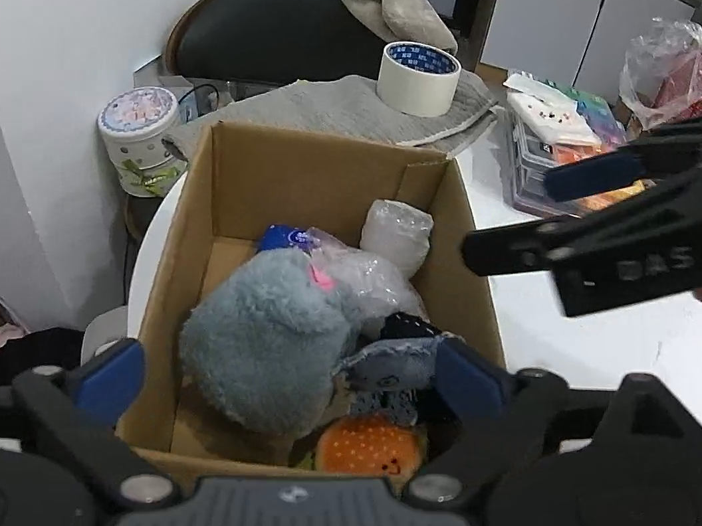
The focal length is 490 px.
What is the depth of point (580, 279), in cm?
11.8
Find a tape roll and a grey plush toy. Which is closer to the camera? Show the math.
Tape roll: at (418, 75), depth ≈ 46.1 cm
Grey plush toy: at (263, 347), depth ≈ 20.2 cm
Compare the depths: 20.2 < 46.1
Answer: grey plush toy
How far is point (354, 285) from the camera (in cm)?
26.9
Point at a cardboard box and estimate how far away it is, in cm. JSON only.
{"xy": [252, 176], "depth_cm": 31.4}
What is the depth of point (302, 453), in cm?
24.5
